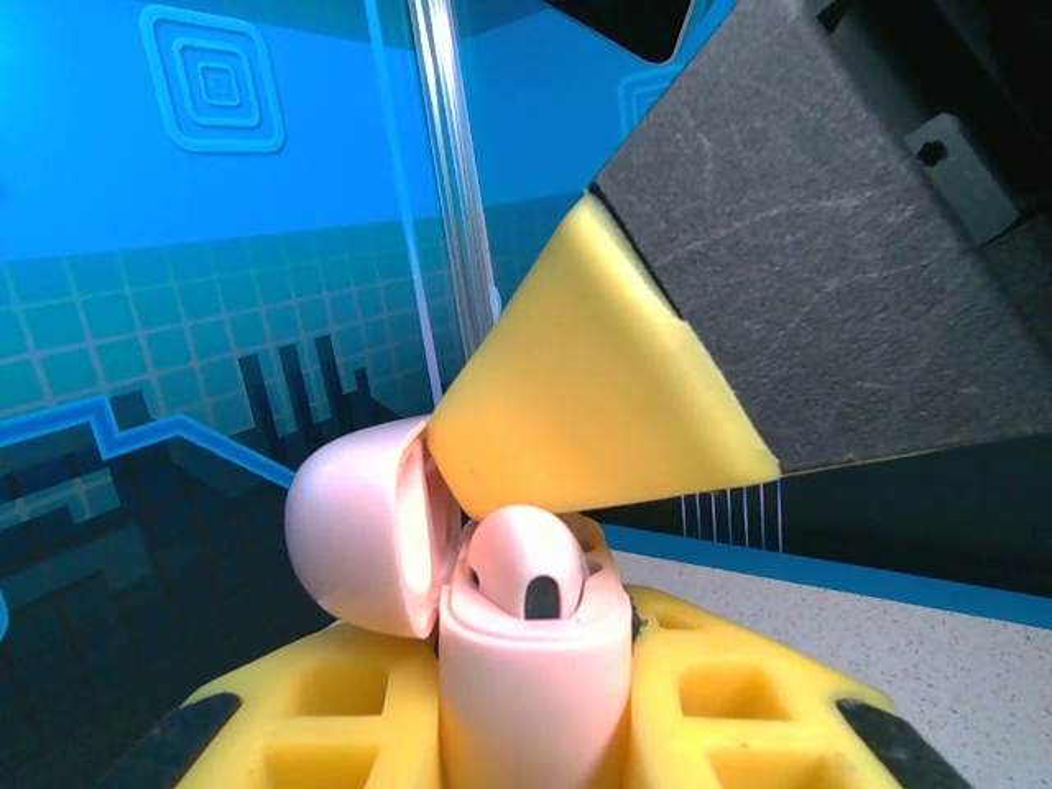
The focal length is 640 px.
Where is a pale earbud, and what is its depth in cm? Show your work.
Location: (528, 566)
Edge pixels: (467, 562), (585, 562)
Span in the image = 585 - 467 = 118 px
Real span ≈ 1.2 cm
Distance = focal length × real span / span in the image = 640 × 1.2 / 118 = 6.5 cm
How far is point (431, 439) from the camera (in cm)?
8.0
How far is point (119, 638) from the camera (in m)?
0.51
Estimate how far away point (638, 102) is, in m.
0.65
